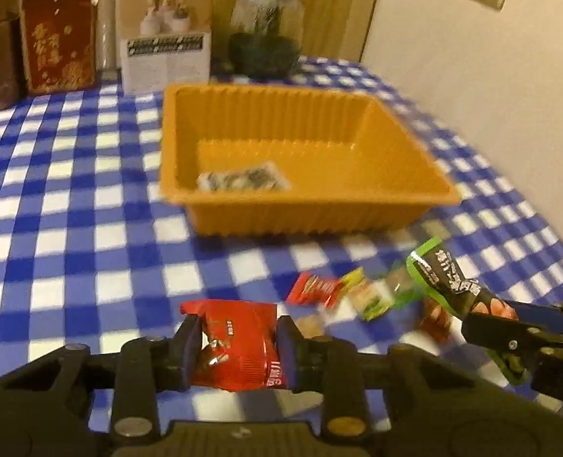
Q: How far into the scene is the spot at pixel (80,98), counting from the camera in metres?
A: It's 0.457 m away.
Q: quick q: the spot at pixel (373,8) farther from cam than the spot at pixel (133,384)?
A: yes
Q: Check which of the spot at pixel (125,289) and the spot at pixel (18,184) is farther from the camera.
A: The spot at pixel (18,184) is farther.
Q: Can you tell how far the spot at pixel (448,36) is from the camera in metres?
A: It's 0.542 m away.
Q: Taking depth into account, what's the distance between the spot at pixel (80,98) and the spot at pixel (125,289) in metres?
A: The distance is about 0.363 m.
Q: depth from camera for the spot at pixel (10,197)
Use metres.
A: Maybe 0.292 m.
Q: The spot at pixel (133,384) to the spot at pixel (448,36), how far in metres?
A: approx 0.697 m
